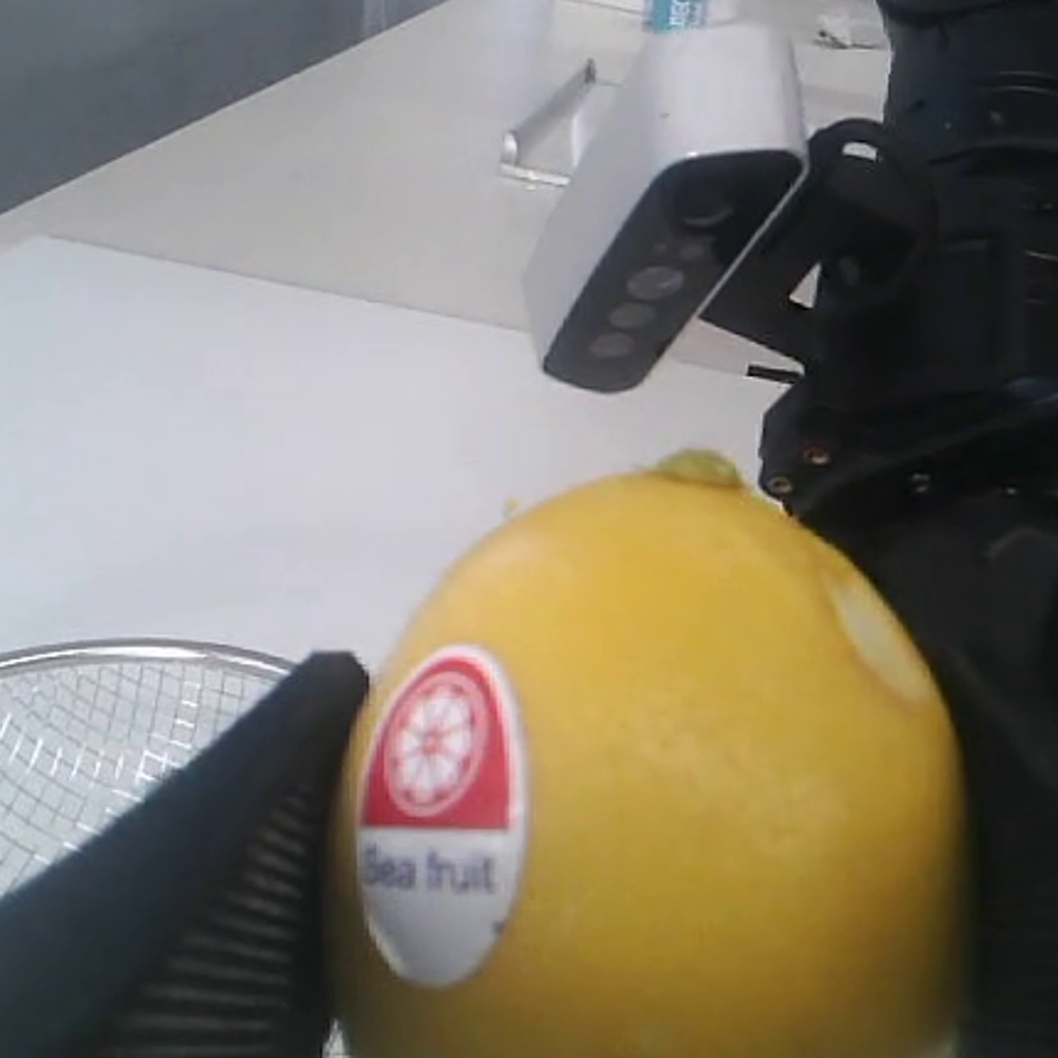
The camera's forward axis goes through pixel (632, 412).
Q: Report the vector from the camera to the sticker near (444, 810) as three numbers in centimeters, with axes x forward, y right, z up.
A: 8.4, -1.3, -2.8
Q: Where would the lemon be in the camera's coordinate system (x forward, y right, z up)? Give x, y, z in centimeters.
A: 8.2, 0.1, -2.6
